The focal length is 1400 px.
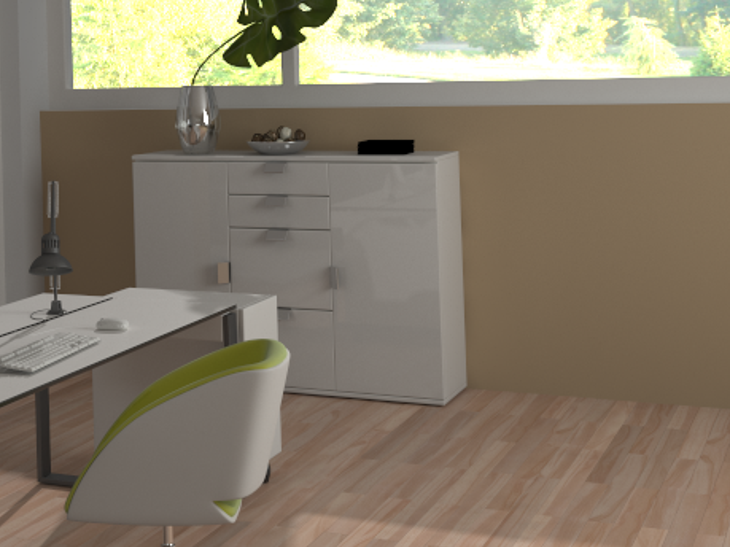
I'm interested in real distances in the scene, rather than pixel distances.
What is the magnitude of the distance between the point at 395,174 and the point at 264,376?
2901mm

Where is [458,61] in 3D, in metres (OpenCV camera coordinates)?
(0.45, -1.00, 6.64)

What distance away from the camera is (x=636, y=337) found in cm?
647

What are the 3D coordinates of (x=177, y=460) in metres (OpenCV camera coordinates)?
(-0.46, 0.45, 3.55)

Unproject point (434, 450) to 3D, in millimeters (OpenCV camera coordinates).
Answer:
(261, 675, 5764)

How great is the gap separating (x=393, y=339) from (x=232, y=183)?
3.36 feet

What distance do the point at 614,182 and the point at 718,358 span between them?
2.78 ft

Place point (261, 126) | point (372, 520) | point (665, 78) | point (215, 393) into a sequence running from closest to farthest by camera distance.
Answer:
1. point (215, 393)
2. point (372, 520)
3. point (665, 78)
4. point (261, 126)

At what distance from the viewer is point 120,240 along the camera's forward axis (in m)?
7.27

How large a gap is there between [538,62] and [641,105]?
522 mm

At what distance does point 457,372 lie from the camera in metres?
6.61

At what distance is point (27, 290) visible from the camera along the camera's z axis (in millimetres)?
7307

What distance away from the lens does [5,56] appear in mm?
7120

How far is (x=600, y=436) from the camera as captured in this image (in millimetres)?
5970

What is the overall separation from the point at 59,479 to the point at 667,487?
217 centimetres

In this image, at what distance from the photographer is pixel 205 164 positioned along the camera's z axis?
6623mm

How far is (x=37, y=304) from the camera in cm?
503

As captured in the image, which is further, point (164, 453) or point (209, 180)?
point (209, 180)

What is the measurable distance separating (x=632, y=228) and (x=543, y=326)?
608 mm

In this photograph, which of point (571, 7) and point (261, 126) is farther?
point (261, 126)

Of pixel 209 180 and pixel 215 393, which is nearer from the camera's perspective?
pixel 215 393

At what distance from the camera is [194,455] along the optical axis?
3.54m

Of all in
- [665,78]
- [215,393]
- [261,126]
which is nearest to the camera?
[215,393]
